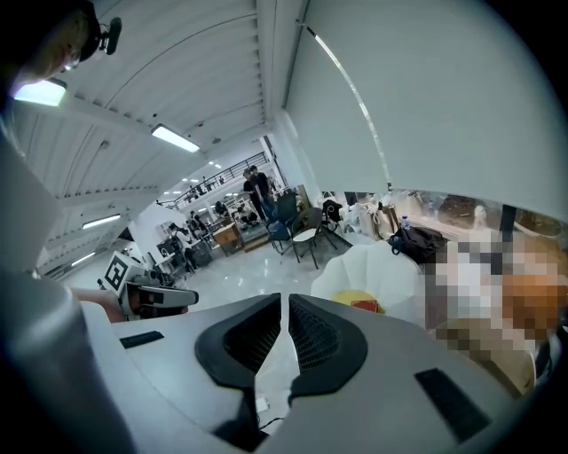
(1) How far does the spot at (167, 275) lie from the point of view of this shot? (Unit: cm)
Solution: approximately 350.5cm
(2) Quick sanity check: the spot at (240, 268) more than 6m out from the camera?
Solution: nope
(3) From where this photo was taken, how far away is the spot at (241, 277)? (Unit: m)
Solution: approximately 2.336m
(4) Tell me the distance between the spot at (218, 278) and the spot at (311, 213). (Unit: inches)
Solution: approximately 93.0in
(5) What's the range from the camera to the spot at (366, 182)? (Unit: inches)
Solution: approximately 45.6in
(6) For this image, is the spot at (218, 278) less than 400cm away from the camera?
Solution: yep
